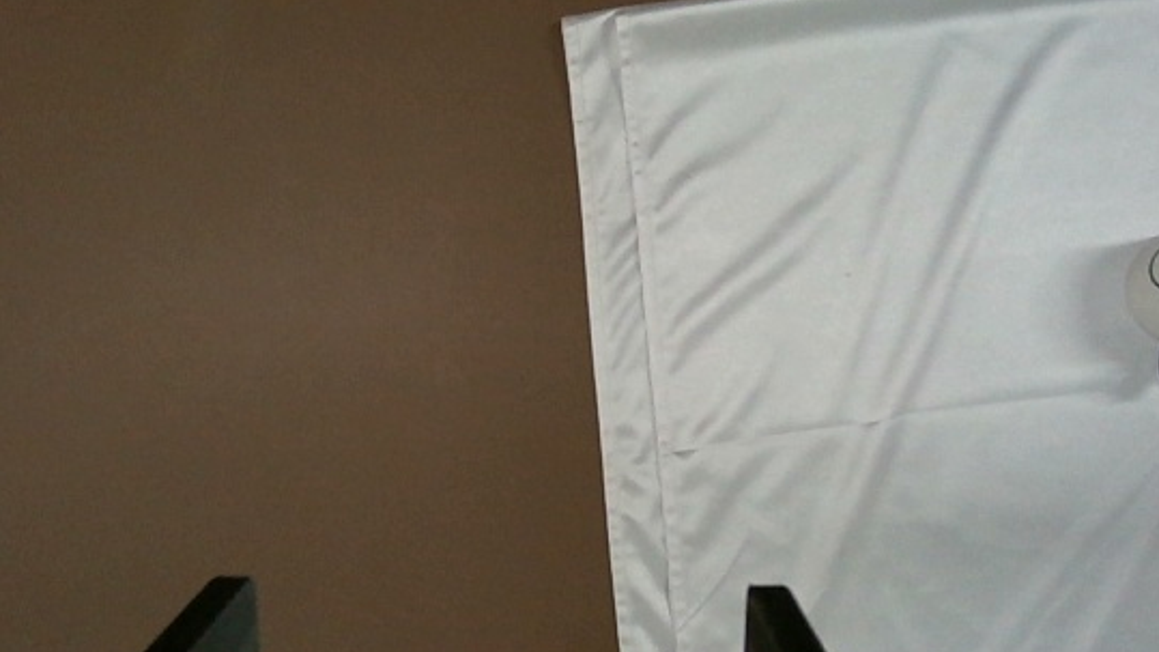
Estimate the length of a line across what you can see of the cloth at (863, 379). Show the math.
Actual size ≈ 42.6 cm
Edge pixels: (598, 379), (1157, 379)
Size in pixels = 1157 - 598 = 559 px
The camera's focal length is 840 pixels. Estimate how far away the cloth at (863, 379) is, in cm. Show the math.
Depth = focal length × actual size / size in pixels = 840 × 42.6 / 559 = 64.0 cm
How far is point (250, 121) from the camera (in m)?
0.674
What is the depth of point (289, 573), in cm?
65.5
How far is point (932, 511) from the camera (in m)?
0.632
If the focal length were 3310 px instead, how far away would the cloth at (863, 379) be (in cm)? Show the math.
Depth = focal length × actual size / size in pixels = 3310 × 42.6 / 559 = 252.2 cm
